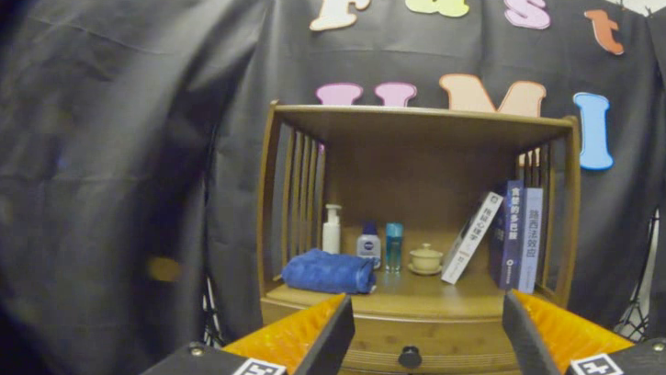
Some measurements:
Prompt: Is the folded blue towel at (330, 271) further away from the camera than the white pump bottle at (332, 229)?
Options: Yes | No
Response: No

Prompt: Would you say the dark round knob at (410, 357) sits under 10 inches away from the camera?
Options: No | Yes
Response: No

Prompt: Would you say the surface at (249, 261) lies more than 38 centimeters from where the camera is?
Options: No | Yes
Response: Yes

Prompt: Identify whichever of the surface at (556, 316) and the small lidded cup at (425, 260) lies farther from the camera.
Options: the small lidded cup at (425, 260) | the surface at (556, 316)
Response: the small lidded cup at (425, 260)

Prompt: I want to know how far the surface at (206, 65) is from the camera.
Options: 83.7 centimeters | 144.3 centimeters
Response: 83.7 centimeters

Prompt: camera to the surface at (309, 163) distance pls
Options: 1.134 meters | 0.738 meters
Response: 0.738 meters

